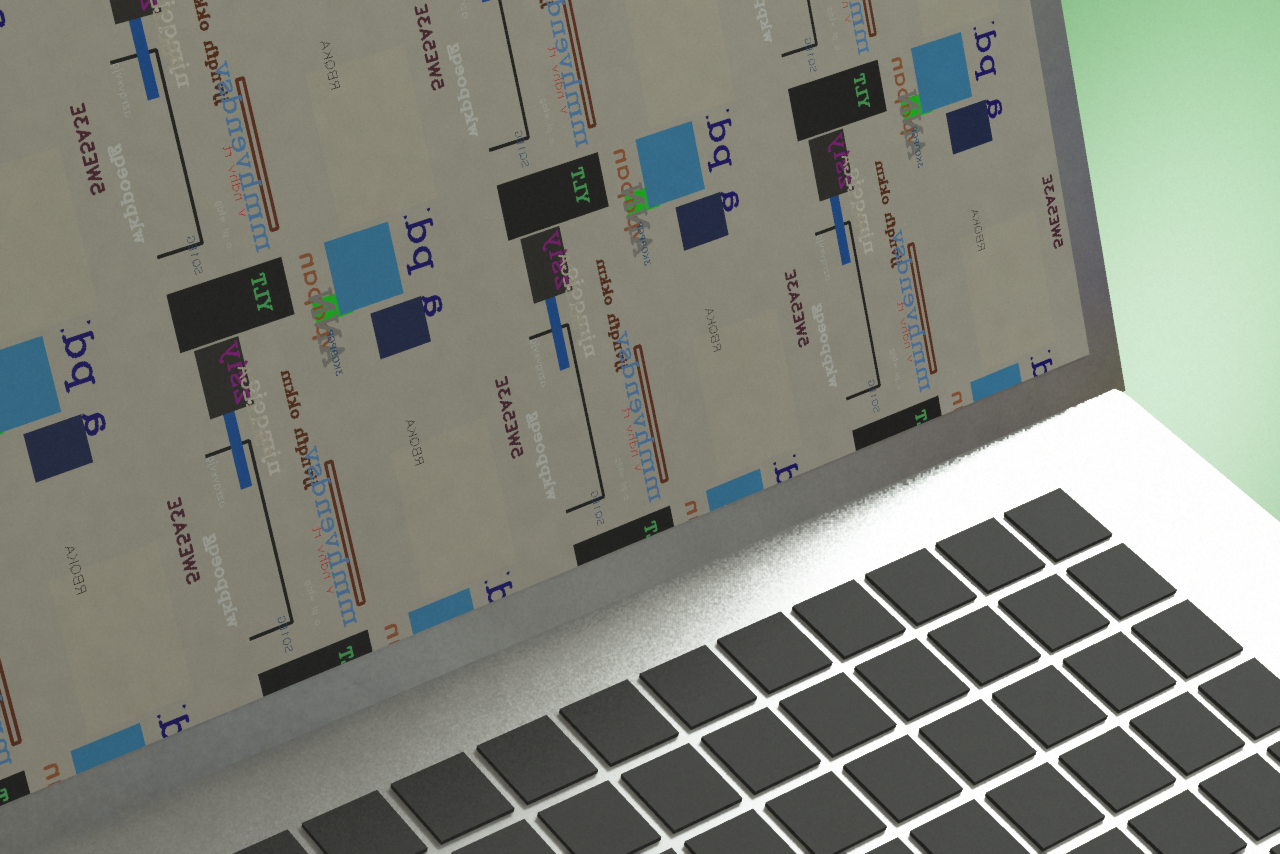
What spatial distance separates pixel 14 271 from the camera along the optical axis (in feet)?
1.824

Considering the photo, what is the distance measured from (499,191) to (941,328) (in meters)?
0.114

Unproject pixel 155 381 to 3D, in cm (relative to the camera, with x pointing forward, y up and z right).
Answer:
(57.4, 0.8, -8.4)

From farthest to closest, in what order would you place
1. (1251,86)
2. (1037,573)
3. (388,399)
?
(1251,86) > (1037,573) > (388,399)

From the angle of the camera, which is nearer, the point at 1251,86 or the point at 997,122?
the point at 997,122

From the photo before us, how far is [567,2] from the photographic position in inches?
24.30

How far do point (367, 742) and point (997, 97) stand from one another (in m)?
0.195

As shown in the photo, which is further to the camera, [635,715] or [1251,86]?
[1251,86]

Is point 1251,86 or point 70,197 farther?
point 1251,86

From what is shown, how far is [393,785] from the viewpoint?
23.27 inches

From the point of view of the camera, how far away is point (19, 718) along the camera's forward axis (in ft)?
1.852

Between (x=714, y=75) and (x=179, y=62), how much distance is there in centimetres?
11.7

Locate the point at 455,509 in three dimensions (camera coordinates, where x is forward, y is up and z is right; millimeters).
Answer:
(613, -15, -34)

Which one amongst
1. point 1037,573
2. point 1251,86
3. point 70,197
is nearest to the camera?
point 70,197

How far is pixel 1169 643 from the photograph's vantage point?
65.0cm

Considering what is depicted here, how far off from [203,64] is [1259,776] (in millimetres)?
239

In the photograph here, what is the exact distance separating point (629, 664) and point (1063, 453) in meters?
0.120

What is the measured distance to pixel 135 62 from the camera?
0.565 meters

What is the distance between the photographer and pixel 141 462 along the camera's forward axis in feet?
1.882

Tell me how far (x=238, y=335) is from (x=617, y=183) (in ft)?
0.283

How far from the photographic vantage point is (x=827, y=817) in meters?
0.601

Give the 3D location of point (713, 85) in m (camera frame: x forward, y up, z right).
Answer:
(0.639, 0.066, 0.014)

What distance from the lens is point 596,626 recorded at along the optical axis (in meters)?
0.632
